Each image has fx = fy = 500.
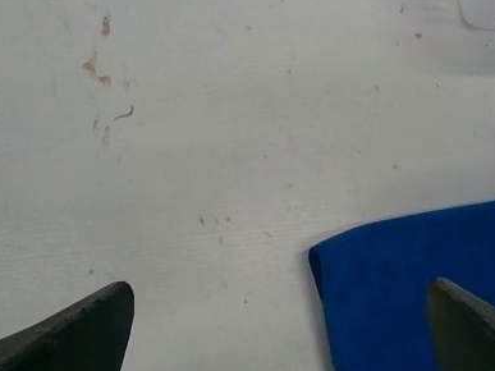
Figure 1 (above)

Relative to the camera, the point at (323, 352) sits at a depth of 344 millimetres.
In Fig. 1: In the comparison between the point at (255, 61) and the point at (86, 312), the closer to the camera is the point at (86, 312).
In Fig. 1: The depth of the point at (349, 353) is 341 millimetres.
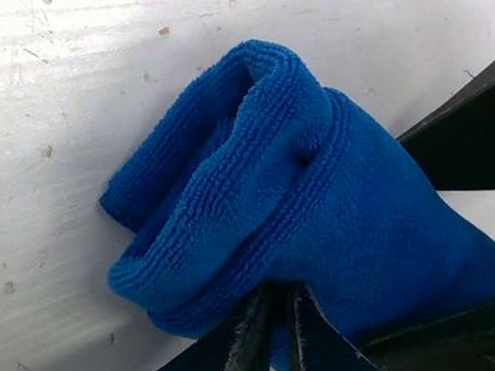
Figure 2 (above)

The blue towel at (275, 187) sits 119 millimetres from the camera.
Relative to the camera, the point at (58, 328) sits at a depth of 140 millimetres.
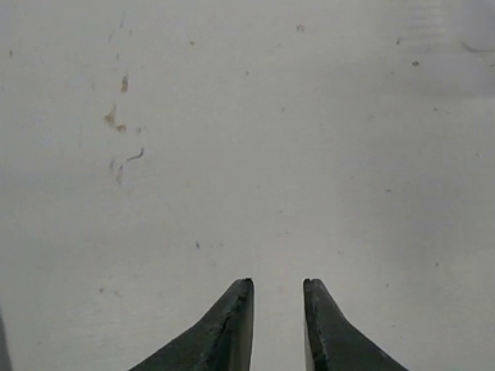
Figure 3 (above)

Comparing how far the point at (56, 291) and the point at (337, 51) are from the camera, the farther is the point at (337, 51).
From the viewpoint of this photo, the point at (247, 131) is 422 millimetres away.
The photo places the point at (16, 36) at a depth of 460 millimetres.
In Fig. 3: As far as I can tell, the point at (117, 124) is 428 millimetres from the camera.
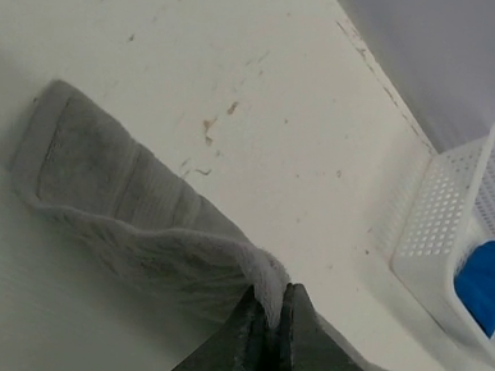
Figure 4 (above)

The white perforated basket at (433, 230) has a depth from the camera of 584 millimetres.
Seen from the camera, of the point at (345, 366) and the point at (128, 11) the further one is the point at (128, 11).
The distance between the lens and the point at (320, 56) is 542 millimetres.
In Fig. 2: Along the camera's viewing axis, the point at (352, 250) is 128 millimetres out.
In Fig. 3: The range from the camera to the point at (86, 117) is 432 millimetres.
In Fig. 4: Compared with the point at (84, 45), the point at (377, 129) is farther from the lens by 232 millimetres.
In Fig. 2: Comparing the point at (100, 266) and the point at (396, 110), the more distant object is the point at (396, 110).
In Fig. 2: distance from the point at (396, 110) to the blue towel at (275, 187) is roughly 121 millimetres
